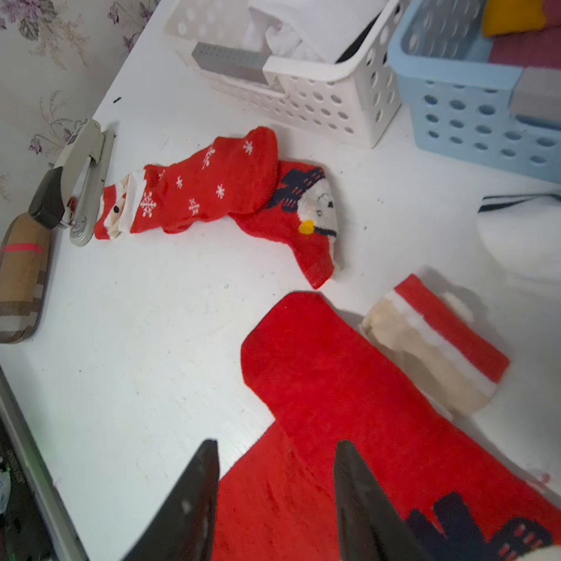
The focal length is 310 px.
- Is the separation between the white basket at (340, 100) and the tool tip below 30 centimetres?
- yes
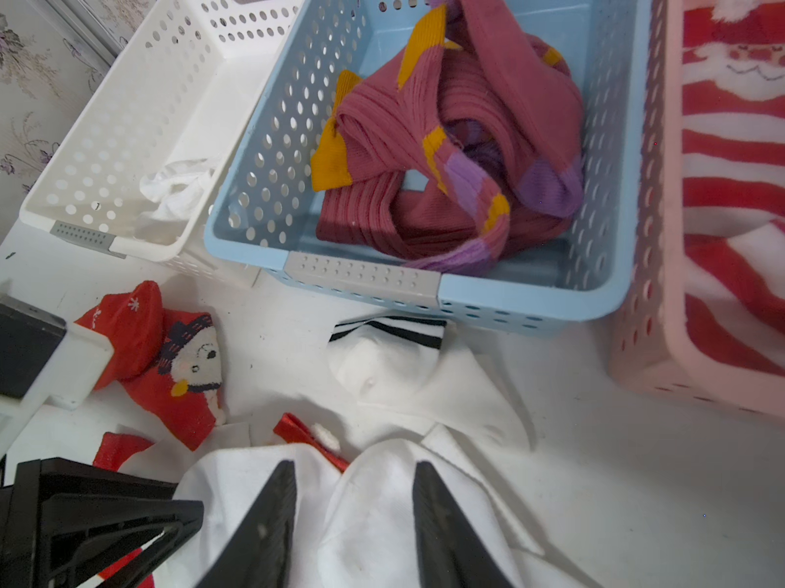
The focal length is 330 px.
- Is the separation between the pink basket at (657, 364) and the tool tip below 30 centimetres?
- yes
